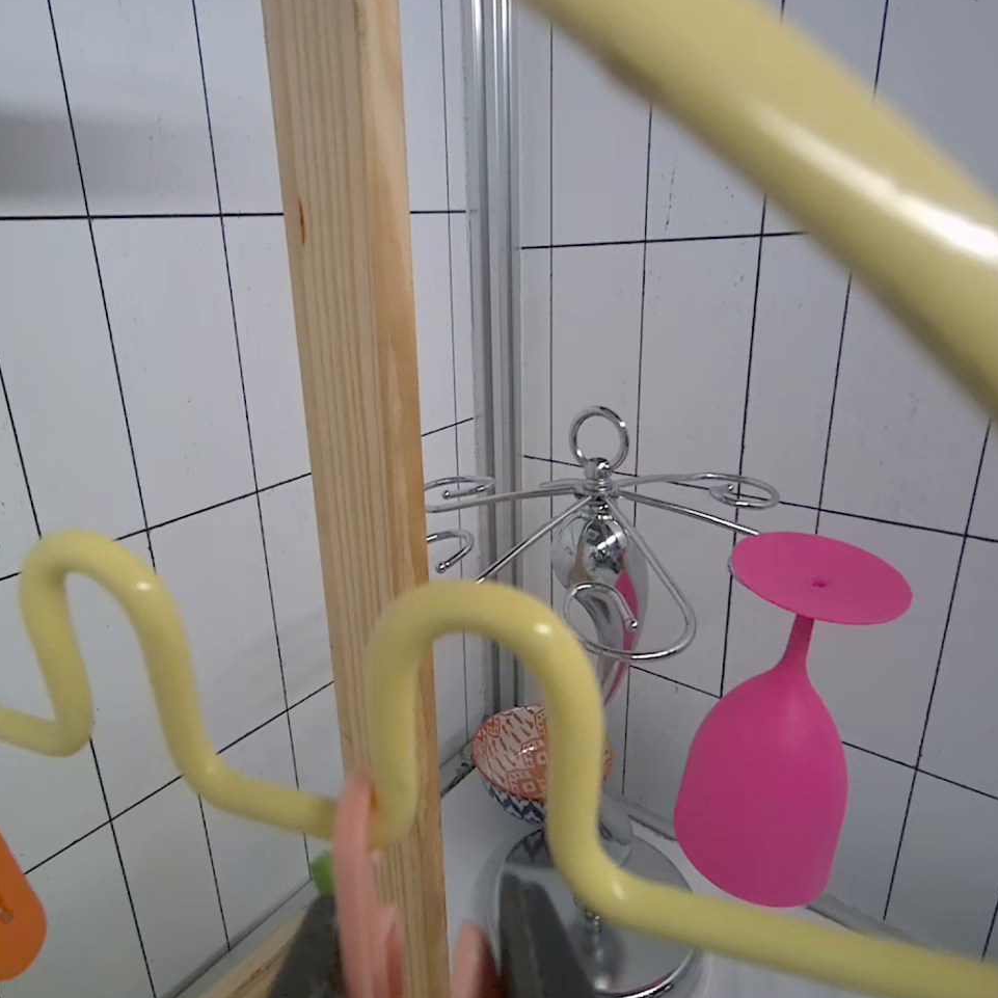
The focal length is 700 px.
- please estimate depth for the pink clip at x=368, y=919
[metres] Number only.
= 0.074
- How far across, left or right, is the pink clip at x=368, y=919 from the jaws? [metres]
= left 0.005
